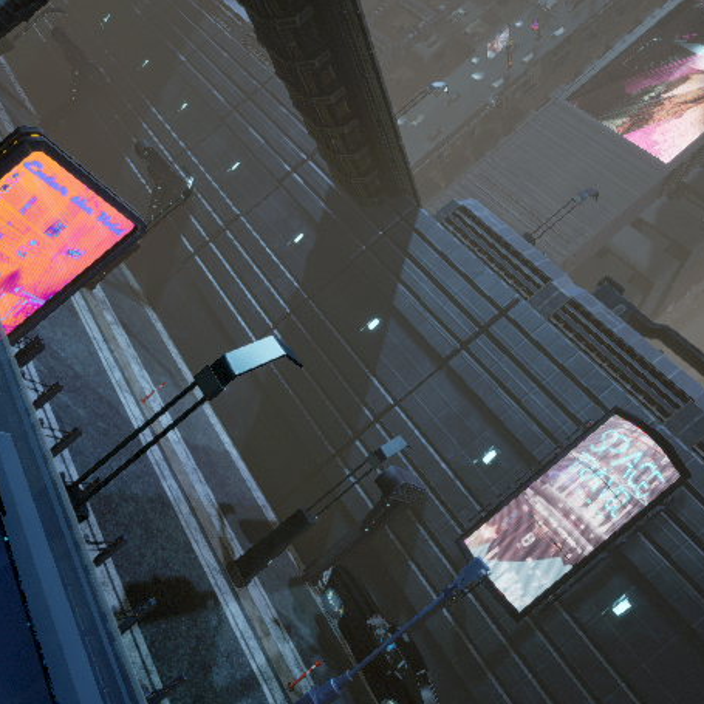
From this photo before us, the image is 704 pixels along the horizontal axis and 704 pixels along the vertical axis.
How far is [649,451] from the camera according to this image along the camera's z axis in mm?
15094

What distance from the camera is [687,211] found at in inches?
1213

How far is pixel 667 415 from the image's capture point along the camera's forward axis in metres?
15.7

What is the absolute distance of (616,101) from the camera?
1867 inches

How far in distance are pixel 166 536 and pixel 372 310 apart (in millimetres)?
11212

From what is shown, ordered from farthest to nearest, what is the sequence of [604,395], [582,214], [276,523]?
[582,214]
[276,523]
[604,395]

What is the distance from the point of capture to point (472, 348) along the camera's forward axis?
58.2 ft

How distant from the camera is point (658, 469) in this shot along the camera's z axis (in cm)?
1474

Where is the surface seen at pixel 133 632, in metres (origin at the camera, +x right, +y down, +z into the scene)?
(-3.89, 5.02, 9.07)

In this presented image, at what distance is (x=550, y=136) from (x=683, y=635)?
29.2m

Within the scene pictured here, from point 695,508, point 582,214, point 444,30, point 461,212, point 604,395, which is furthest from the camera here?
point 444,30

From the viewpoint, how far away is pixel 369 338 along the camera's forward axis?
19.4m

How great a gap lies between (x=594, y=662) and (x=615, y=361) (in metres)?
9.06

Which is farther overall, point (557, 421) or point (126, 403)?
point (557, 421)

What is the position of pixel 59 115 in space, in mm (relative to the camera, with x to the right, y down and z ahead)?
(-17386, -14150, 29851)

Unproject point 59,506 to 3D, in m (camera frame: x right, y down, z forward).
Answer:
(-3.44, 1.82, 5.97)

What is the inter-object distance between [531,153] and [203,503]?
97.5ft

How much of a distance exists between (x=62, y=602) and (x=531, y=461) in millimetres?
15614

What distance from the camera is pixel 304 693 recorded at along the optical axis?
12050 mm

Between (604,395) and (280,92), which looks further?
(280,92)

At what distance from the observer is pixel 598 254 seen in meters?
32.2

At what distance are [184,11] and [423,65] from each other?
1960 centimetres

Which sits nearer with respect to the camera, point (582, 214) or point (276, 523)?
point (276, 523)
